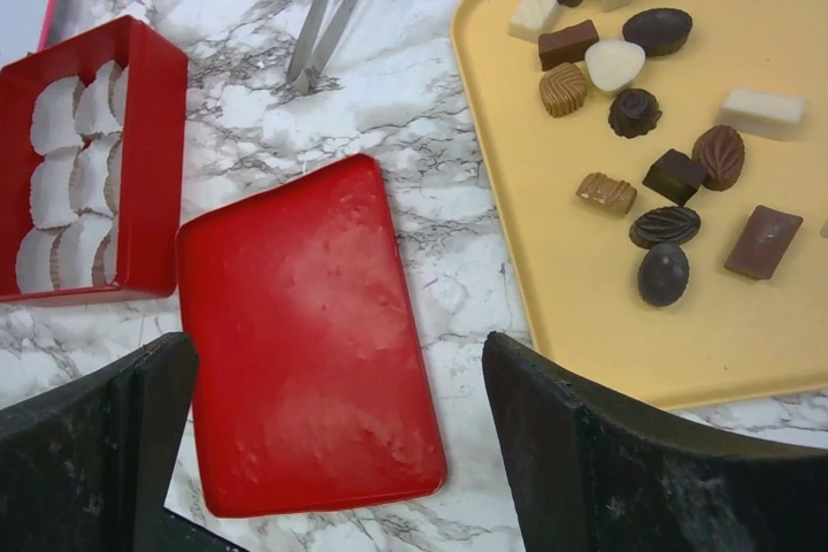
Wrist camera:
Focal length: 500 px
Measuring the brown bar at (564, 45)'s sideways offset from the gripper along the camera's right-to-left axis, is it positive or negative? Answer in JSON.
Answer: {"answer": "negative"}
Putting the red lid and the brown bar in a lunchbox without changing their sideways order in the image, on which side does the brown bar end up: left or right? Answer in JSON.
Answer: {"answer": "right"}
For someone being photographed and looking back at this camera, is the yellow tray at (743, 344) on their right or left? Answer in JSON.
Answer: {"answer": "left"}
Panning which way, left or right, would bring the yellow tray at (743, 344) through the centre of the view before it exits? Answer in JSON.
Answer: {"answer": "right"}
